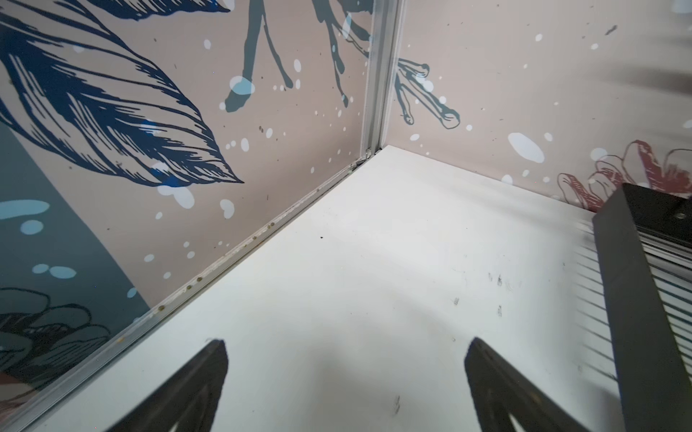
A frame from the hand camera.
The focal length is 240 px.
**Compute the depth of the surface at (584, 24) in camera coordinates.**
Maybe 31.8 centimetres.

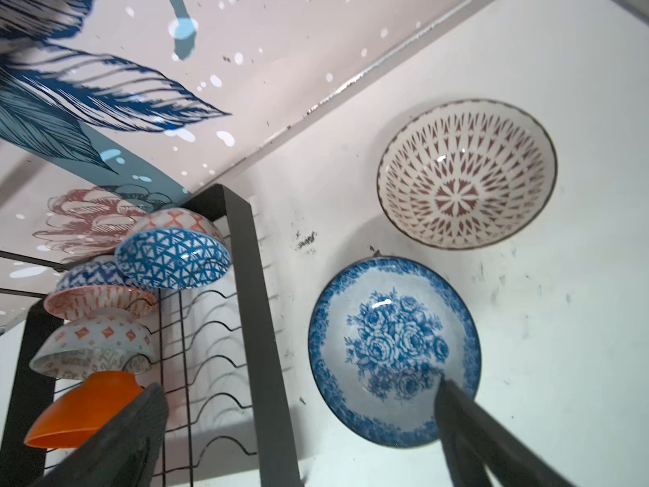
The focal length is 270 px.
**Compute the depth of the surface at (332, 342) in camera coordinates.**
Maybe 23.9 centimetres.

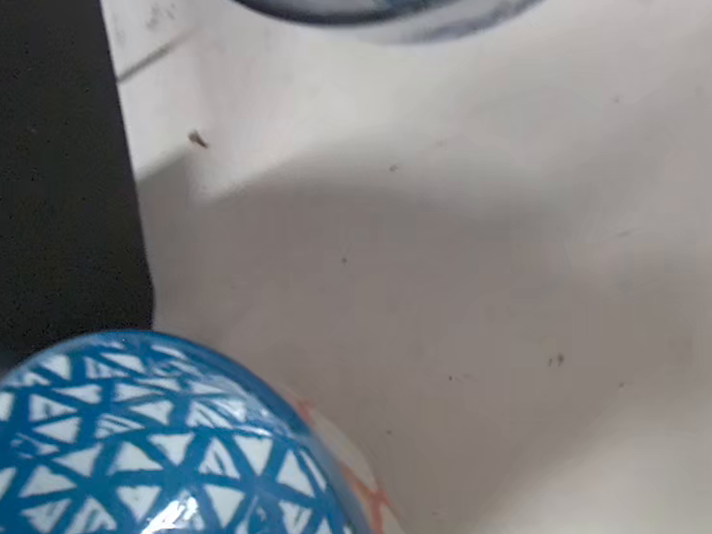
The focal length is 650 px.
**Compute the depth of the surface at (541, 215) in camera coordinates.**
Maybe 15.1 centimetres.

